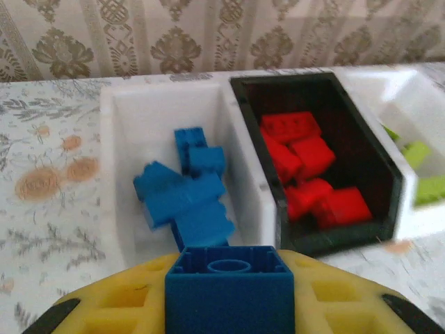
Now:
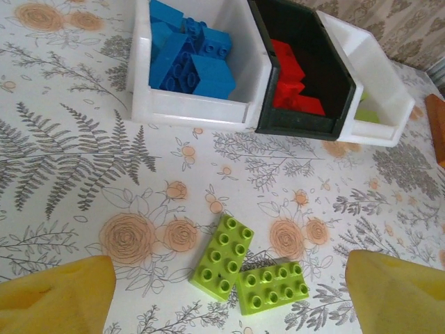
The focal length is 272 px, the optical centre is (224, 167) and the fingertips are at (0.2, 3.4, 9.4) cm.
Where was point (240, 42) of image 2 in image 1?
[236, 162]
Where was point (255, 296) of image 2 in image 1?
out of view
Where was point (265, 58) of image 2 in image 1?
[266, 195]
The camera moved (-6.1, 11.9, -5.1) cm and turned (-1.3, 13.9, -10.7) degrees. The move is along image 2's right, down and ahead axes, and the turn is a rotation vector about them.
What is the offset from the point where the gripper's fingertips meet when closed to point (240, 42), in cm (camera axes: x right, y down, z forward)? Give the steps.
In image 1: (236, 162)
Lens distortion: small
Corrected for the turn = (236, 162) rotated by (1.3, -13.9, 10.7) degrees = (171, 152)
Parallax in y = 152 − 42 = 110 px
Pixels from centre = 152 − 167 = -15 px
Depth = (focal length × move down − pixels from centre × move ahead) ÷ parallax = (272 × 11.9 − (-15) × (-5.1)) ÷ 110 = (3236.8 − 76.5) ÷ 110 = 3160.3 ÷ 110 = 28.7 cm
Right of the camera = (x − centre x) × depth ÷ focal length = (240 − 224) × 28.7 ÷ 272 = 1.7 cm
Down from the camera = (y − centre y) × depth ÷ focal length = (42 − 167) × 28.7 ÷ 272 = -13.2 cm
From the fingertips = (right, down, depth) − fingertips = (1.7, -13.2, 28.7) − (0.2, 3.4, 9.4) = (1.5, -16.6, 19.3) cm
If I closed now, would that point be between the fingertips? no
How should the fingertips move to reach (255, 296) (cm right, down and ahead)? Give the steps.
In image 1: out of view, so can't triangulate
Depth by eye ≈ 20.8 cm
Right of the camera = (x − centre x) × depth ÷ focal length = (255 − 224) × 20.8 ÷ 272 = 2.4 cm
Down from the camera = (y − centre y) × depth ÷ focal length = (296 − 167) × 20.8 ÷ 272 = 9.9 cm
From the fingertips = (right, down, depth) − fingertips = (2.4, 9.9, 20.8) − (0.2, 3.4, 9.4) = (2.2, 6.5, 11.4) cm
If I closed now, would that point be between the fingertips? no
